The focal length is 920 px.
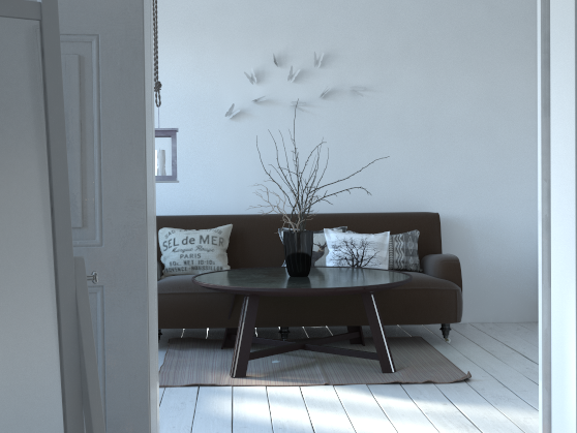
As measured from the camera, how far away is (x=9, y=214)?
1.95 metres

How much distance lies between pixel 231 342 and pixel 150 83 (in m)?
3.23

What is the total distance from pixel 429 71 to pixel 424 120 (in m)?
0.36

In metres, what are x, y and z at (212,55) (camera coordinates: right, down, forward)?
(-0.56, -1.18, 6.66)

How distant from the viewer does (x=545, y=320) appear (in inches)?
121

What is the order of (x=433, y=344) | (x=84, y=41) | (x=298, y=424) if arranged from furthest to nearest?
1. (x=433, y=344)
2. (x=298, y=424)
3. (x=84, y=41)

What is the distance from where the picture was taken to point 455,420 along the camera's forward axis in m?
4.09

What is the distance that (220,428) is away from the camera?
3.96 m

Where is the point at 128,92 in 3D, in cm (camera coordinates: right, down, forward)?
(-46, -36, 261)

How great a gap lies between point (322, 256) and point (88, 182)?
3751mm

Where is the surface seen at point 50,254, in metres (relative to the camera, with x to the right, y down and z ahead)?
(-0.53, 0.08, 2.00)

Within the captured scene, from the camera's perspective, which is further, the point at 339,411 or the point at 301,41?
the point at 301,41

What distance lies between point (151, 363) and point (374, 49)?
442 centimetres

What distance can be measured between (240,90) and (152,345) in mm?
4080

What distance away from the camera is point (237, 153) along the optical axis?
22.0 ft

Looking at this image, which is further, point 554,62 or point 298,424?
point 298,424

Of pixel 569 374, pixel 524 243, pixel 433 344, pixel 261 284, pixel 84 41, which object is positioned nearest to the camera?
pixel 84 41

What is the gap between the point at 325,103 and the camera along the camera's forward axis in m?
6.73

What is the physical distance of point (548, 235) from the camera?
3.07 metres

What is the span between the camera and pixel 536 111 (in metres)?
6.83

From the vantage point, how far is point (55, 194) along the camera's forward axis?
79.1 inches

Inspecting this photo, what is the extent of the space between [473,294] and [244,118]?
2128 millimetres

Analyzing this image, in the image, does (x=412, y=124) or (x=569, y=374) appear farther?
(x=412, y=124)
